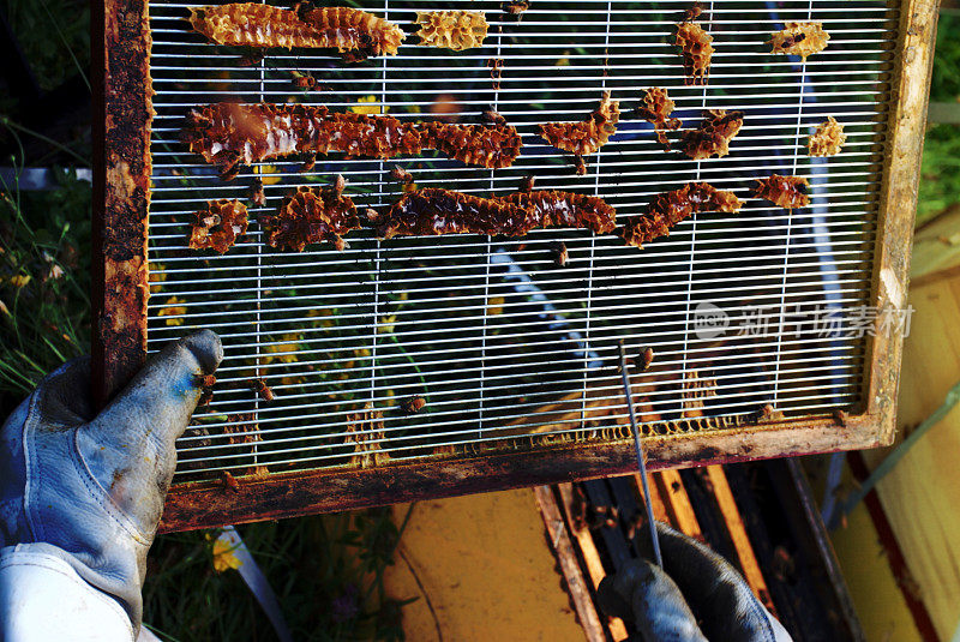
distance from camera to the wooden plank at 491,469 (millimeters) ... 511
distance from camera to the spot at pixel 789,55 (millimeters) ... 523
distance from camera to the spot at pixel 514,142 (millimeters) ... 497
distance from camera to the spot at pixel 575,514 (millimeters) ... 599
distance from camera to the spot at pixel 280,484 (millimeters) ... 492
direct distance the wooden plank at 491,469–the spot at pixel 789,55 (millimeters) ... 284
